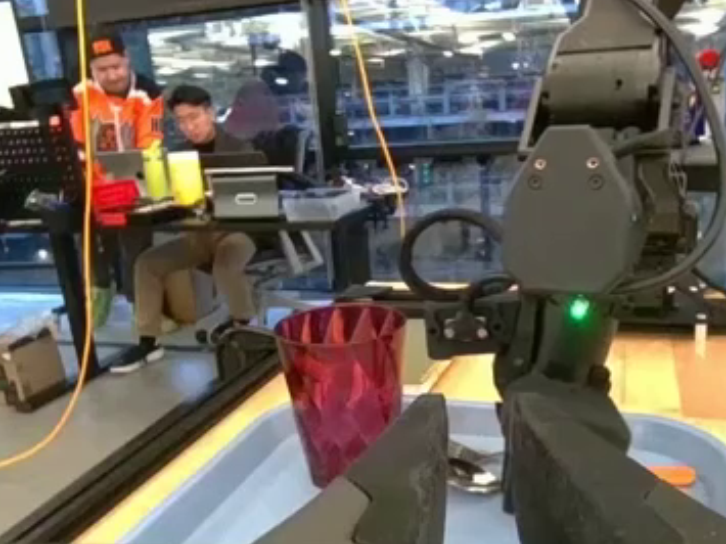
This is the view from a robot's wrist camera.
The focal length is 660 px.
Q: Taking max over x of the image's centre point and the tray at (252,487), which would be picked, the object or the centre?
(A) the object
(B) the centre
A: B
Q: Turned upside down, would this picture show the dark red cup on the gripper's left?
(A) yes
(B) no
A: B
